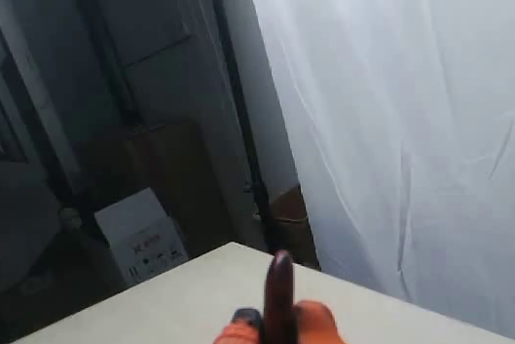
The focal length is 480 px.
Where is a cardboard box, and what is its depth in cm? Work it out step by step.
Location: (141, 246)
Edges: (94, 259), (172, 222)
Apparent size = √((172 − 94)² + (259 − 222)²) = 86 px
Physical size ≈ 29.2 cm
Depth = focal length × physical size ÷ apparent size = 480 × 29.2 ÷ 86 = 163.0 cm
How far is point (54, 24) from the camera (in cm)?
223.0
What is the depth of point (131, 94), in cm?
212.1
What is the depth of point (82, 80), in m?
2.237
